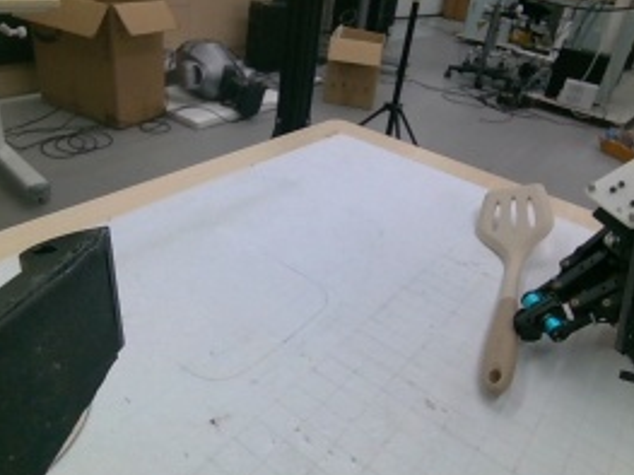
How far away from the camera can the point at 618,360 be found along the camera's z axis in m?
0.426

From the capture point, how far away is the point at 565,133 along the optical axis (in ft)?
10.255

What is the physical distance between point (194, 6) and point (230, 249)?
292.7cm

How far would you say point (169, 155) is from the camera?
2.123 meters

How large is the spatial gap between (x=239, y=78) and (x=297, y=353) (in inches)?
92.75

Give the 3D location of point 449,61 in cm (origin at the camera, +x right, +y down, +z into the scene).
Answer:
(103.8, -138.0, 405.8)

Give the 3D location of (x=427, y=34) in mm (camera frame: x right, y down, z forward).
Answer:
(1009, -1845, 4706)

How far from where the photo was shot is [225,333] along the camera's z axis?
0.394 meters

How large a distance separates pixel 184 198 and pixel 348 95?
2508mm

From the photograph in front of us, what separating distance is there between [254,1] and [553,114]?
2065 mm

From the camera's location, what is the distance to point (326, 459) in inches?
12.44

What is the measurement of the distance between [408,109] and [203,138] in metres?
1.371

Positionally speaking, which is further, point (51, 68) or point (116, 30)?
point (51, 68)

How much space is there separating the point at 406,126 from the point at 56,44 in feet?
5.116

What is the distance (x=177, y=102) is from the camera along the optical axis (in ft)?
8.410

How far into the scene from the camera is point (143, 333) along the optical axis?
38.3 cm

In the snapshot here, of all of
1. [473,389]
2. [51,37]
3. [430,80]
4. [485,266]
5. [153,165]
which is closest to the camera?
[473,389]

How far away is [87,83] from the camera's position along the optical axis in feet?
7.365

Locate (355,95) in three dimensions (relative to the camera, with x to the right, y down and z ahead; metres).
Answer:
(0.216, -0.801, 2.925)

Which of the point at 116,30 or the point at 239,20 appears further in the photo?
the point at 239,20

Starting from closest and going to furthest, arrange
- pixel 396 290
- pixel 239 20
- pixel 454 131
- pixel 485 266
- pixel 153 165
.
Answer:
pixel 396 290, pixel 485 266, pixel 153 165, pixel 454 131, pixel 239 20

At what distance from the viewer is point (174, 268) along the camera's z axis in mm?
455

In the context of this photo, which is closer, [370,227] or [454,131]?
[370,227]
